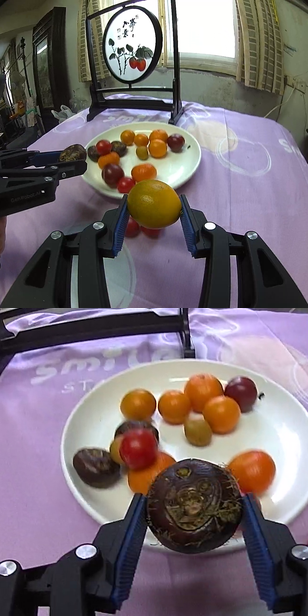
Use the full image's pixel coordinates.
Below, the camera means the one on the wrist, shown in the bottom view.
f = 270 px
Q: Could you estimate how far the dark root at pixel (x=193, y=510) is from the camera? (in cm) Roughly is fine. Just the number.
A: 10
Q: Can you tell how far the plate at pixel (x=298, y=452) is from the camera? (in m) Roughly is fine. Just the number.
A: 0.26
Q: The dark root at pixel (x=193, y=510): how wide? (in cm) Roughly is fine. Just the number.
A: 4
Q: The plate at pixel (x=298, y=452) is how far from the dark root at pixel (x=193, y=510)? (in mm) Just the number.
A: 190
